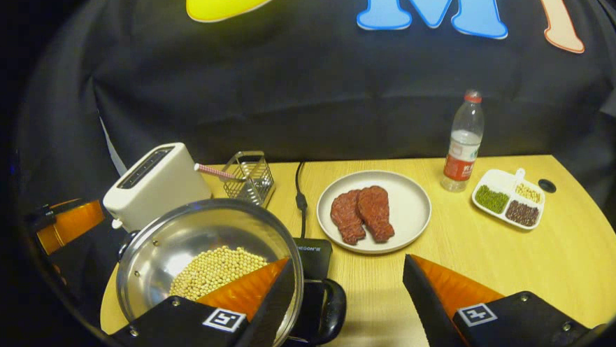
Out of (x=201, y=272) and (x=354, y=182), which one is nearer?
(x=201, y=272)

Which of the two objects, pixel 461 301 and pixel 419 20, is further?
pixel 419 20

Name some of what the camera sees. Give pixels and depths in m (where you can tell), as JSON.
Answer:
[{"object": "flat black induction cooktop", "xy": [314, 255], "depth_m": 0.297}, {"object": "wood-grain table", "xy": [525, 262]}, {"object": "pot", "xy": [203, 259], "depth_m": 0.280}]

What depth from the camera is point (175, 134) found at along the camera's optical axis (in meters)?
0.550

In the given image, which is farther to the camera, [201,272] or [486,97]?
[486,97]

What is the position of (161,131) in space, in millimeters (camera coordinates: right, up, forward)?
(-432, 130, 537)

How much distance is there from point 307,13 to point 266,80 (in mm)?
200

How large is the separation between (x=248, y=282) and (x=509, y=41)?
665 millimetres

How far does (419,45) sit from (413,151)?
31.0 cm

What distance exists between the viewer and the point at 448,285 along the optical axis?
0.292 feet

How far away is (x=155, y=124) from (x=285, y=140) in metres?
0.397

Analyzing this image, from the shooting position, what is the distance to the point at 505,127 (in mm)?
407

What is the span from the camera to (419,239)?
0.337 metres

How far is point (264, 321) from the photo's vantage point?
82 mm

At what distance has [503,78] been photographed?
332 millimetres

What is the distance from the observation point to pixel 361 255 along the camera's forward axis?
344 mm

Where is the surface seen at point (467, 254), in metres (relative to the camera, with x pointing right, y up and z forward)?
(0.256, -0.156, 0.278)

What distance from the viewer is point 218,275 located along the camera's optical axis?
0.252 m
